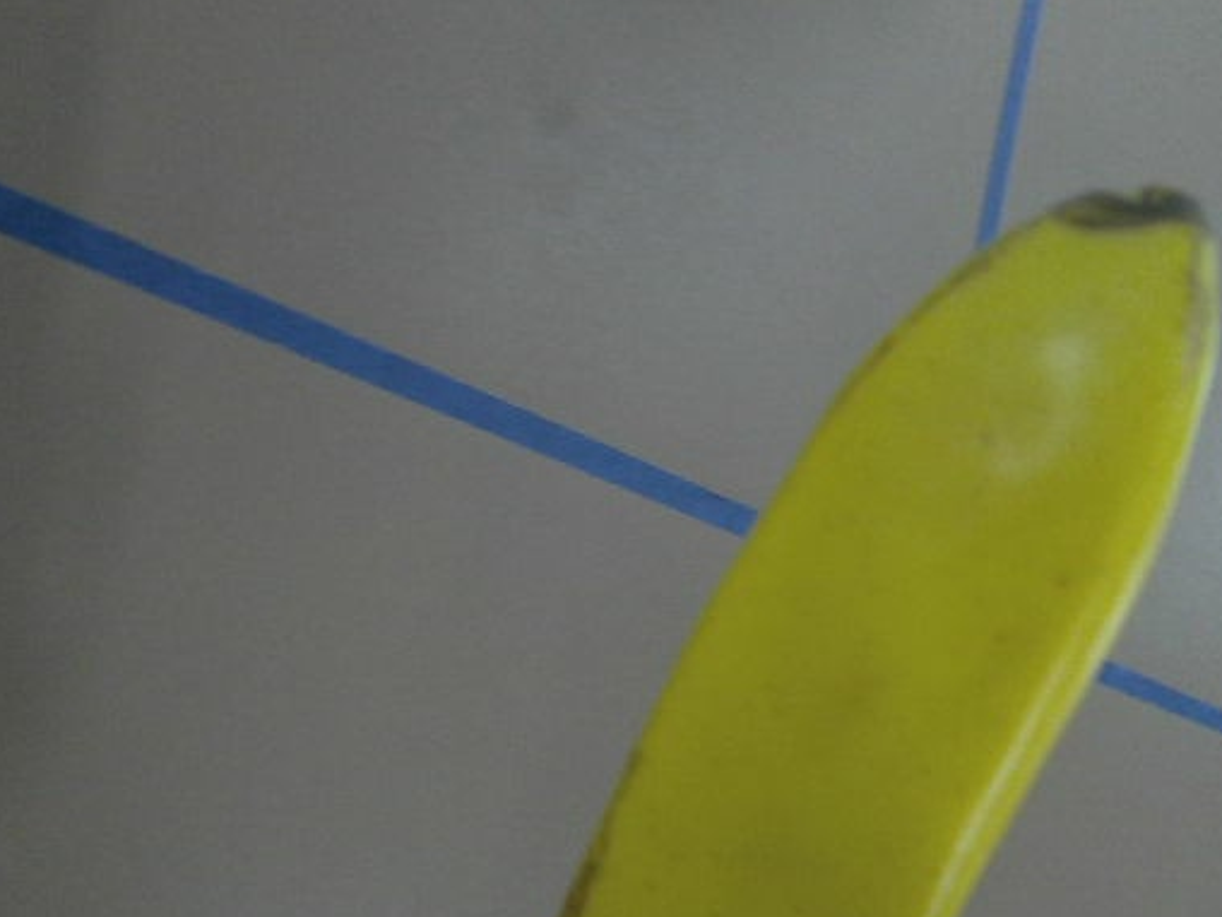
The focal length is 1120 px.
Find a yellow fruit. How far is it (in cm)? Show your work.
Position in the image: (910, 624)
Endpoints: (713, 600), (1037, 765)
Size in pixels = sqrt((1037 - 713)^2 + (765 - 600)^2) = 364 px
Actual size: about 3.3 cm
Distance = focal length * actual size / size in pixels = 1120 * 3.3 / 364 = 10.2 cm
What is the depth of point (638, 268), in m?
0.326
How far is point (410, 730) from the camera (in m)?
0.293
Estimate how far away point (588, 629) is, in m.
0.321
